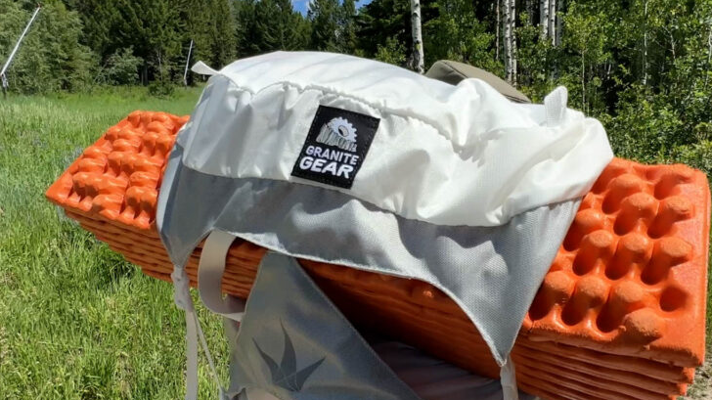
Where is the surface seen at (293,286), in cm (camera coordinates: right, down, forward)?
(-9, 13, 81)

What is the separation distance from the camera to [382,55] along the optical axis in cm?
1766

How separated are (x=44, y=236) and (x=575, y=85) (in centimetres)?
915

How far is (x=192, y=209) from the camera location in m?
0.90

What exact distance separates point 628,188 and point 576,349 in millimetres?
228

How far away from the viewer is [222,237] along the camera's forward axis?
87cm

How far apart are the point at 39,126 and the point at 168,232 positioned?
9.07 meters

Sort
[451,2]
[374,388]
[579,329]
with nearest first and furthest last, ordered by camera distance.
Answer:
[579,329], [374,388], [451,2]

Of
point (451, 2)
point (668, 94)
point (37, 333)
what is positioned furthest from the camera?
point (451, 2)

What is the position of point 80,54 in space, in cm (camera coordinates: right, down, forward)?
(-1555, -821, 3225)

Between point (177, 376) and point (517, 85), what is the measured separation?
41.2ft

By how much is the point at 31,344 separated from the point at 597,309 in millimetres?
2872

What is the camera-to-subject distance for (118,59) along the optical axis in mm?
36733

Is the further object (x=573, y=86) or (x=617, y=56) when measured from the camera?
(x=617, y=56)

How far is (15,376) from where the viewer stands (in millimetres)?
2507

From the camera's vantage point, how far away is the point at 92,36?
127ft

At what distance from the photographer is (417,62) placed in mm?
12477

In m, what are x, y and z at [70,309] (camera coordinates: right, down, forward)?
(-1.55, 0.60, 3.04)

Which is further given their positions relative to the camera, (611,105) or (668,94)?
(611,105)

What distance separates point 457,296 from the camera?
668 millimetres

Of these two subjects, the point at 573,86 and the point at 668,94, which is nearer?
the point at 668,94

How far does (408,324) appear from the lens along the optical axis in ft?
2.72

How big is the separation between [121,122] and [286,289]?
2.22ft
